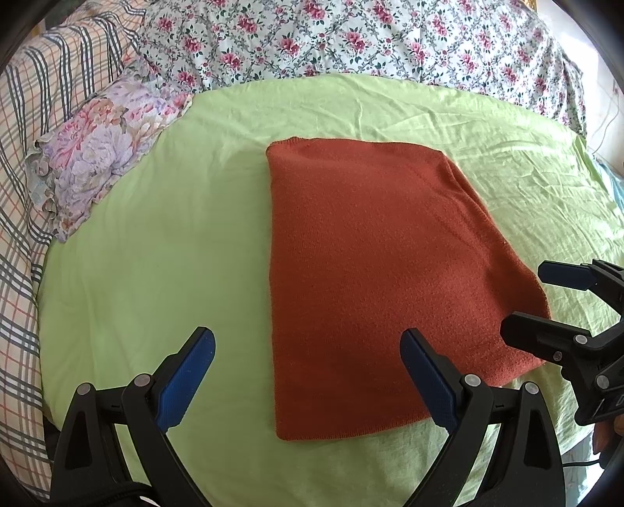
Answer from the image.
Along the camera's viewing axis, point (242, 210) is 277 mm out.
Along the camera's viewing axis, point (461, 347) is 141 mm out.
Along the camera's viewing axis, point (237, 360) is 178 mm out.
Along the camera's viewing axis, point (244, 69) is 423 mm out.
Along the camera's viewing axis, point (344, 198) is 215 mm out.
